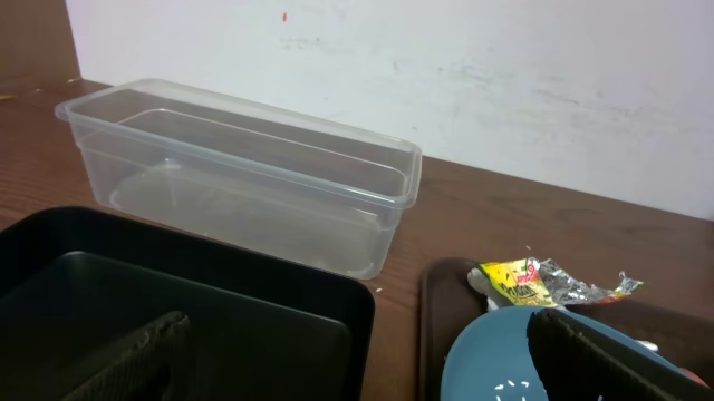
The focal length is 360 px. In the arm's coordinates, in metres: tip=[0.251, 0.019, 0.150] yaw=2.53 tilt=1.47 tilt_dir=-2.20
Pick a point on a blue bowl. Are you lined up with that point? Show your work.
Blue bowl: at (490, 357)
Where the gripper would land if it went straight down: below the image
Gap right in the image ≈ 0.117 m
Gap up in the image ≈ 0.091 m
Image right, in the arm's axes = (cos(yaw), sin(yaw)) = (cos(2.53), sin(2.53)) = (-0.819, 0.574)
Image up, in the arm's axes = (-sin(yaw), cos(yaw)) = (-0.574, -0.819)
Move = gap right * image right + gap up * image up = 0.117 * (-0.819, 0.574) + 0.091 * (-0.574, -0.819) = (-0.148, -0.007) m
Goal = tip + move = (0.251, 0.019) + (-0.148, -0.007) = (0.103, 0.012) m
Distance to move = sqrt((-0.148)^2 + (-0.007)^2) = 0.148 m
Lined up (within 0.02 m)? 0.148 >= 0.02, so no
